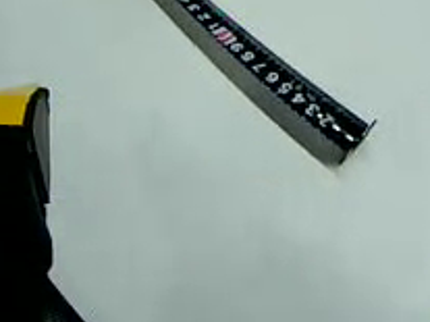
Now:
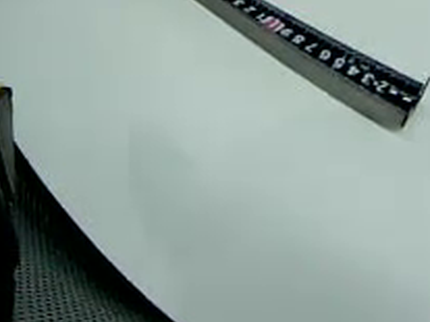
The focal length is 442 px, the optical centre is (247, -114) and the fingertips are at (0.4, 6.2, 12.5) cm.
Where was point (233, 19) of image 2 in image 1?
[186, 25]
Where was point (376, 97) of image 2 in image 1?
[317, 131]
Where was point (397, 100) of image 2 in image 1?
[339, 138]
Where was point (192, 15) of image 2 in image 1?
[146, 13]
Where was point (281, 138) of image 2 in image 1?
[215, 158]
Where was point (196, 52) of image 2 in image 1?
[144, 54]
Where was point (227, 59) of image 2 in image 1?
[175, 66]
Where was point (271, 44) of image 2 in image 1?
[219, 58]
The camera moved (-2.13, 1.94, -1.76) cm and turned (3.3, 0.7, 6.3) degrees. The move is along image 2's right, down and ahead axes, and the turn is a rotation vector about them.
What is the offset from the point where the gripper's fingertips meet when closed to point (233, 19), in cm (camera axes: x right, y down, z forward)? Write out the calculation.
Same point in image 1: (186, 25)
Lens distortion: small
Without the rotation = (186, 25) rotated by (-3.3, -0.7, -6.3) degrees = (197, 60)
Parallax in y = 60 - 19 = 41 px
Pixels from centre = 60 - (-114) = 174 px
Depth = (focal length * move down - pixels from centre * move ahead) / parallax = (442 * 1.94 - 174 * (-1.76)) / 41 = (857.48 - (-306.24)) / 41 = 1163.72 / 41 = 28.4 cm
Right of the camera: about -0.9 cm
Down from the camera: about 8.8 cm
Offset = (right, down, depth) - fingertips = (-0.9, 8.8, 28.4) - (0.4, 6.2, 12.5) = (-1.3, 2.6, 15.9) cm
If I closed now, would that point be between the fingertips? no
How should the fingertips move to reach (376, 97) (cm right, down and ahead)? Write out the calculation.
Same point in image 1: (317, 131)
Lens distortion: too large to triangulate
Depth by eye: about 21.1 cm
Right of the camera: about 6.9 cm
Down from the camera: about 11.3 cm
Offset = (right, down, depth) - fingertips = (6.9, 11.3, 21.1) - (0.4, 6.2, 12.5) = (6.5, 5.1, 8.6) cm
If I closed now, would that point be between the fingertips? no
